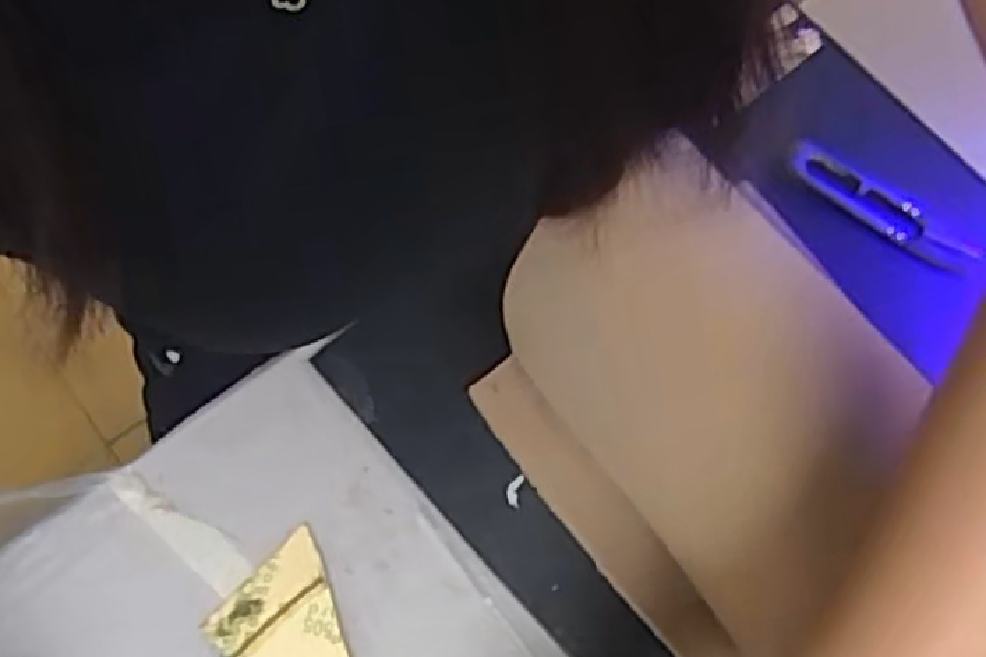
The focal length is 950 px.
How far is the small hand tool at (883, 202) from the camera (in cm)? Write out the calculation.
Edges: (792, 150), (970, 266)
Actual size parallel to the image plane ≈ 10.2 cm
Apparent size = sqrt((970 - 792)^2 + (266 - 150)^2) = 212 px
Distance from the camera = focal length * actual size / apparent size = 950 * 10.2 / 212 = 45.7 cm
